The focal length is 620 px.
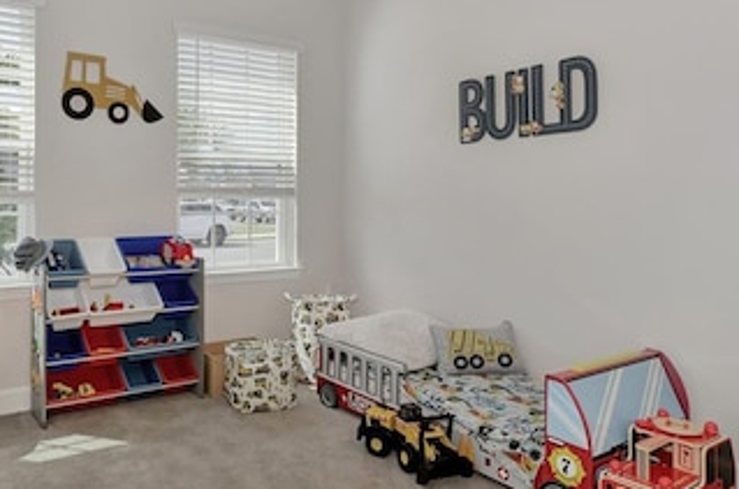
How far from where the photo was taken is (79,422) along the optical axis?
305 centimetres

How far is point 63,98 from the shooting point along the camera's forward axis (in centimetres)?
319

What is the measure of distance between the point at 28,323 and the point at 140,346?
62 cm

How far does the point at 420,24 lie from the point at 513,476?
8.69 feet

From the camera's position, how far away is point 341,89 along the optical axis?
454 cm

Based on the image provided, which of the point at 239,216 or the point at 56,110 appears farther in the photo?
the point at 239,216

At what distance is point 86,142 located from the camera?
331 cm

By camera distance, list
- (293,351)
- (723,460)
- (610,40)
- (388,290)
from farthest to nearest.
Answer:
(388,290) → (293,351) → (610,40) → (723,460)

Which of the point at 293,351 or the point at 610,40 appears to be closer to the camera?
the point at 610,40

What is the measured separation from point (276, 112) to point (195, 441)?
7.54 ft

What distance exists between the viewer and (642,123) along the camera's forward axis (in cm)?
298

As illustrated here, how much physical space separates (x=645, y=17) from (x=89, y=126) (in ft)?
9.41

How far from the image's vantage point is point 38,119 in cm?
310

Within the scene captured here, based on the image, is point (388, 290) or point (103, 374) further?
point (388, 290)

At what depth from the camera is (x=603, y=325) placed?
318 cm

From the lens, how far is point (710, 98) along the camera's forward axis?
277cm

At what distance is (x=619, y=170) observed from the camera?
3.07 metres

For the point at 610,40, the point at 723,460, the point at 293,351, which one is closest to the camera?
the point at 723,460

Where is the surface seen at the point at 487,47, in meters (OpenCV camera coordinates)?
(0.63, -1.12, 3.56)

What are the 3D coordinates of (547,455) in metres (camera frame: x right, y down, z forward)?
(0.63, 0.78, 2.55)

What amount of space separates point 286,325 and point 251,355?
880 millimetres

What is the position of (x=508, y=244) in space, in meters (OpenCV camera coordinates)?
(0.71, -0.02, 3.55)

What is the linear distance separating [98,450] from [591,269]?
2.48 metres
